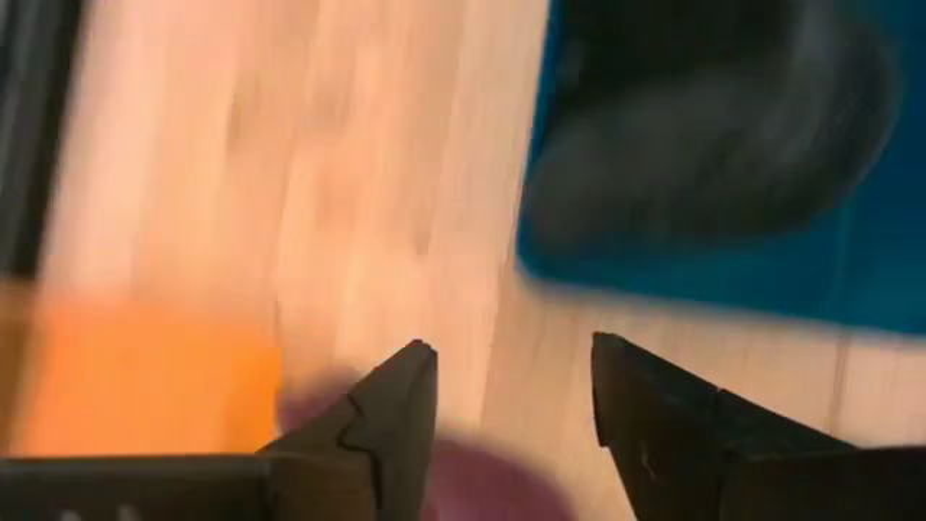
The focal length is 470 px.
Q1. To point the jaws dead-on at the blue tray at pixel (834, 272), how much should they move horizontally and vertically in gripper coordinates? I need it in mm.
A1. The alignment correction needed for the blue tray at pixel (834, 272) in gripper coordinates is 188 mm to the right and 34 mm down.

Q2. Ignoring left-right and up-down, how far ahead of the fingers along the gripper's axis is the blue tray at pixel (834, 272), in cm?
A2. The blue tray at pixel (834, 272): 13.8 cm.

